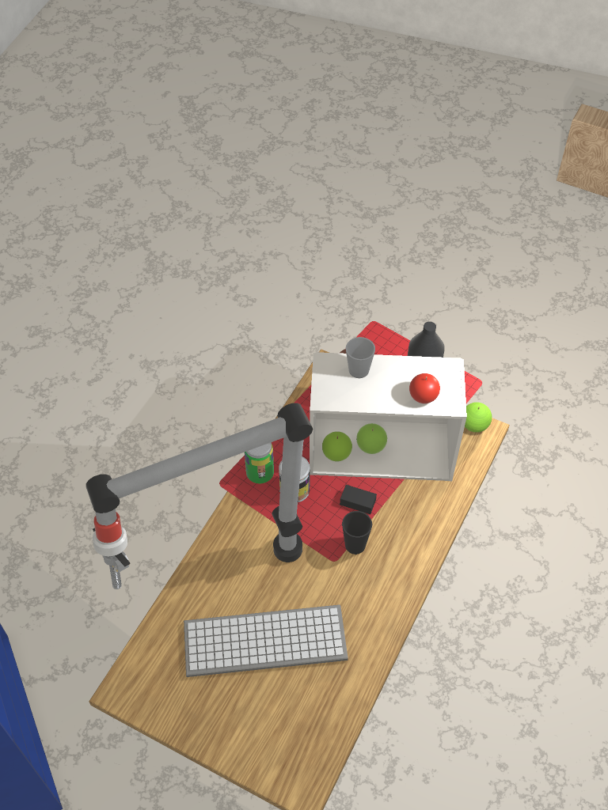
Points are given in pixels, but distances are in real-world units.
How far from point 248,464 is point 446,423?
0.534 meters

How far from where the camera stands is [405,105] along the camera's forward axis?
4579mm

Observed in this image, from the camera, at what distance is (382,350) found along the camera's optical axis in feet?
9.037

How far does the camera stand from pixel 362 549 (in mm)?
2371

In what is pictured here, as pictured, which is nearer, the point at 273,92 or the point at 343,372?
the point at 343,372

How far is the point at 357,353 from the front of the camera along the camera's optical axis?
235.0 cm

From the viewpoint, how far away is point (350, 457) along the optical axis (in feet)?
8.324

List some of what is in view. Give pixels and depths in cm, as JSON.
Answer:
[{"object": "jar", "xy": [260, 463], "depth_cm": 242.3}, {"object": "box", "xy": [358, 499], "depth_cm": 244.0}]

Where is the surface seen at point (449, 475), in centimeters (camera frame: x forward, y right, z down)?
(249.8, 36.1, 17.6)

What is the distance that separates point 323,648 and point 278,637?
0.342 feet

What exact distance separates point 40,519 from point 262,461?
1204 mm

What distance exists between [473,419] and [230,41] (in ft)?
9.984

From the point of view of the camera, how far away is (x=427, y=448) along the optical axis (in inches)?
100.56

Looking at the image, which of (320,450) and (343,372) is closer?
(343,372)

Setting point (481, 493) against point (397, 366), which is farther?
point (481, 493)

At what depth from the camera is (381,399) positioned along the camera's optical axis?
2.311 metres

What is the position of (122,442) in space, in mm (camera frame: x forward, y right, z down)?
(3491, -632, 131)

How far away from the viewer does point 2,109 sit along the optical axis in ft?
14.972
